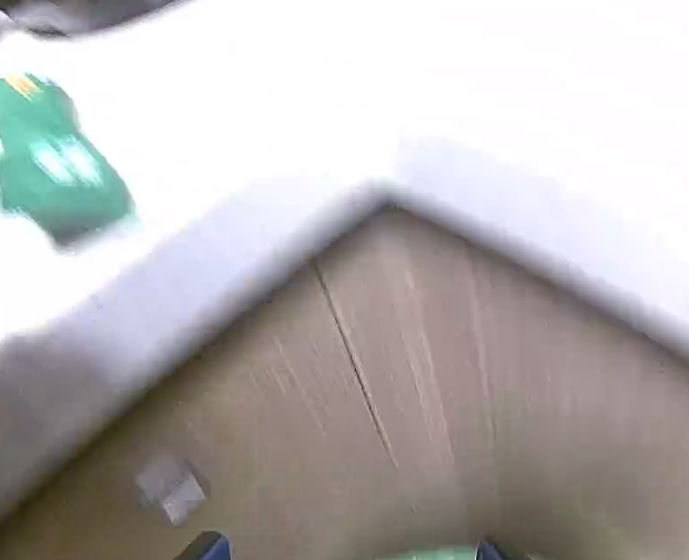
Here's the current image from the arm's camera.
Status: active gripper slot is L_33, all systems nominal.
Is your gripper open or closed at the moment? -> It looks open.
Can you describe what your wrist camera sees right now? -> The view is blurry and shows the corner of a bright white surface above a brown, wood-like surface with streaks along it. A shiny green object sits on the white surface at the left, and a small greyish object is on the brown area at the lower left. The tips of the gripper show at the bottom edge.
Find the distance between the point at 663,7 and the table at 430,88. -> Around 5.8 inches
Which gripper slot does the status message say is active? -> L_33
Please report the distance between the lens and the table at 430,88. -> Around 11.9 inches
In terms of depth, which comes first from the camera: the point at 92,444 or the point at 663,7? -> The point at 92,444
Compute the norm of the vector from the point at 580,151 to the point at 677,65. -> Around 3.4 inches
